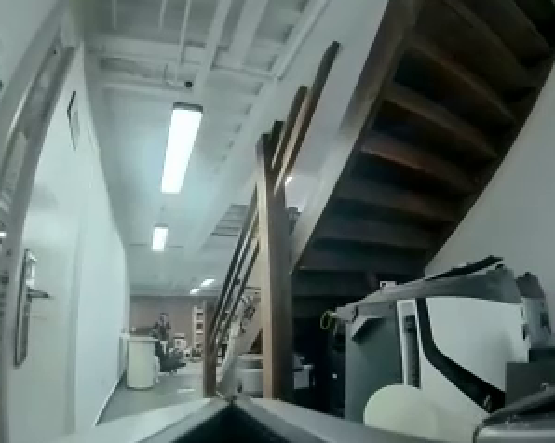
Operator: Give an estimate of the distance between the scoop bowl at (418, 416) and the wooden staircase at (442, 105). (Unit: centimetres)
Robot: 186.9 centimetres
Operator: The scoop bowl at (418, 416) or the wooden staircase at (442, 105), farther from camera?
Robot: the wooden staircase
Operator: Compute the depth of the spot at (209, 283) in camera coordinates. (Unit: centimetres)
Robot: 377.0 centimetres
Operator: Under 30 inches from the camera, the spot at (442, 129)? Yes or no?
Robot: no
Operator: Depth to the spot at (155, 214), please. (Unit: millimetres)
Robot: 3516 millimetres
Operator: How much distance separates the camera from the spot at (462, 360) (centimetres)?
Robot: 76.2 centimetres
